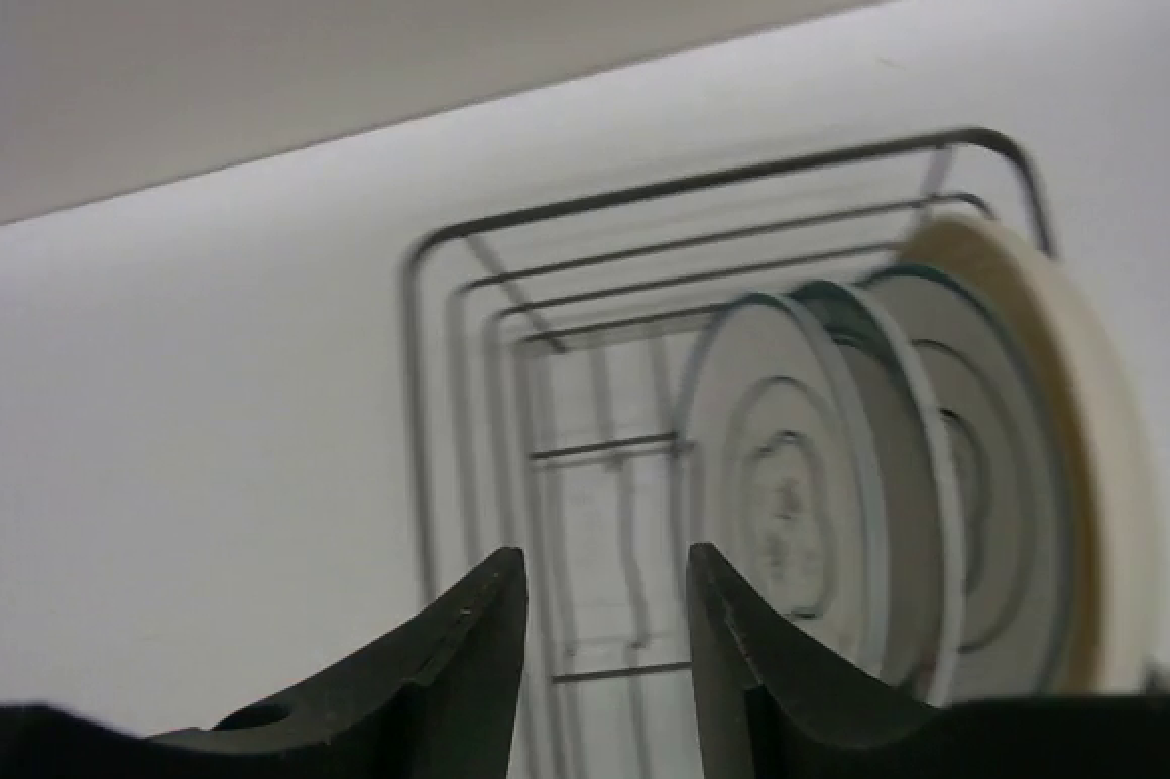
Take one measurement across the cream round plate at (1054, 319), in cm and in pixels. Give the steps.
Actual span ≈ 13.1 cm
Edges: (975, 218), (1146, 658)
Apparent span = √((1146 - 975)² + (658 - 218)²) = 472 px
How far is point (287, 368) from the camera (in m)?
0.45
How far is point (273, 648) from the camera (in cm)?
42.7
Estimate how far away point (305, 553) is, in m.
0.43
